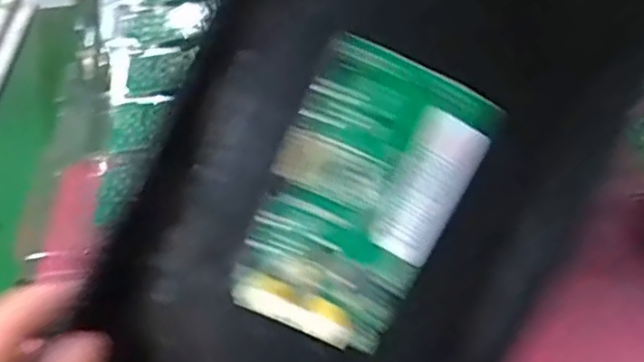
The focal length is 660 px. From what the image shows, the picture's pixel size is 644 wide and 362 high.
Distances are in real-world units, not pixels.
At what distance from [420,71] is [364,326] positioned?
0.290 feet

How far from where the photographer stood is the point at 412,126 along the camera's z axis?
0.214 meters

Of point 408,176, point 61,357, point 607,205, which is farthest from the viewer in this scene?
point 607,205

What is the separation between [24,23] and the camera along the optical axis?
0.617m

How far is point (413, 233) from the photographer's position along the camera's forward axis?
222mm

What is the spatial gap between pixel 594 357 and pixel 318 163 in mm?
228

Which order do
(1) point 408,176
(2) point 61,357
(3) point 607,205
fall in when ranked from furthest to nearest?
1. (3) point 607,205
2. (1) point 408,176
3. (2) point 61,357

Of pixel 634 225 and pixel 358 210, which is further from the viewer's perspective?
pixel 634 225

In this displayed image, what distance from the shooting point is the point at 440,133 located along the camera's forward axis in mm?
215

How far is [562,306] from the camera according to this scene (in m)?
0.366

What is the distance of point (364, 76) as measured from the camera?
211mm

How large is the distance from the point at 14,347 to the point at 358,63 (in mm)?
133

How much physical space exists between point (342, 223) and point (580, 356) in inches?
8.12

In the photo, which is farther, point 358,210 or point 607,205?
point 607,205

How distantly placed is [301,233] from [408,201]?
0.123 feet

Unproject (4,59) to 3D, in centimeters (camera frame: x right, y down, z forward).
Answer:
(-28.5, -10.9, 59.0)

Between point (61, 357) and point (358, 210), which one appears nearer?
point (61, 357)

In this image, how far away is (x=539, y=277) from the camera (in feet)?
1.205

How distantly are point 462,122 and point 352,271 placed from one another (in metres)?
0.062

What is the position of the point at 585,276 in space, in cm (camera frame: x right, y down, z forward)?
(14.9, 5.4, 37.3)

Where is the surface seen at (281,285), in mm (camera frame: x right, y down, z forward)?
(-14, 35, 222)

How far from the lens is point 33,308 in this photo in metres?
0.194

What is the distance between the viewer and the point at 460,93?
0.212 meters
